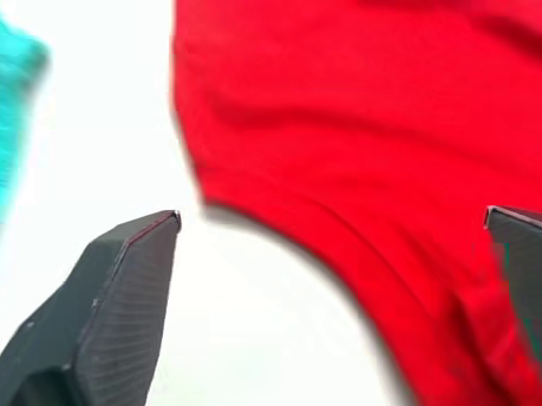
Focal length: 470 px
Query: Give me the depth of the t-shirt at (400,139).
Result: Approximately 21.5 cm.
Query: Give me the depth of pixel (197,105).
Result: Approximately 23.6 cm.
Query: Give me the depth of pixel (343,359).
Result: Approximately 16.7 cm.
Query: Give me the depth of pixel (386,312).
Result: Approximately 17.7 cm.
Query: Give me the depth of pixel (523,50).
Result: Approximately 24.2 cm.
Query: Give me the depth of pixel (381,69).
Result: Approximately 23.7 cm.
